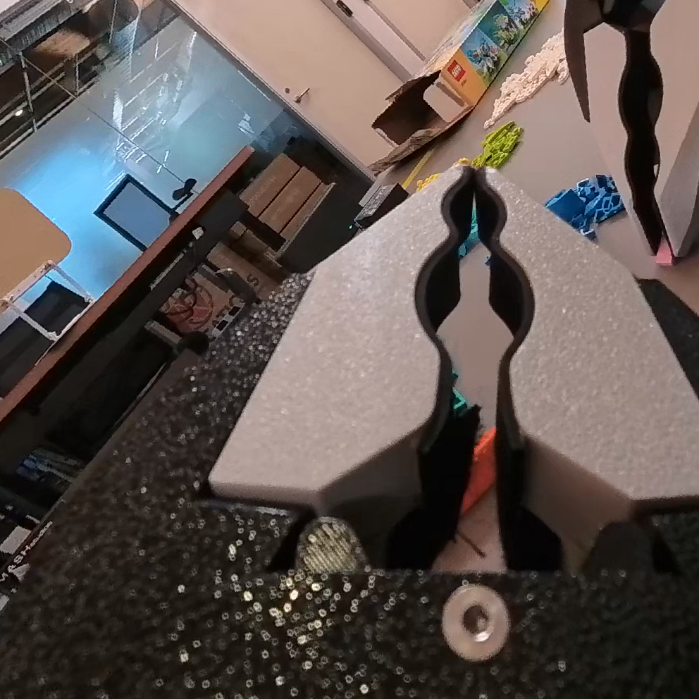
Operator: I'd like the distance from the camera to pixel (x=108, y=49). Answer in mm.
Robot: 3831
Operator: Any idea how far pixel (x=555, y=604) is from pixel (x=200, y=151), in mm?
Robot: 4373
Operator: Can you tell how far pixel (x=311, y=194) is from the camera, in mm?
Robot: 4319
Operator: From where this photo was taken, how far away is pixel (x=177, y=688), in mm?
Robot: 56
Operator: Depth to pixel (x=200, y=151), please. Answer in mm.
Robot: 4054
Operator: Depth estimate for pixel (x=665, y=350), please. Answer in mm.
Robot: 76
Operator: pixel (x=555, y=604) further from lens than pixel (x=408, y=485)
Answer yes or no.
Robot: No
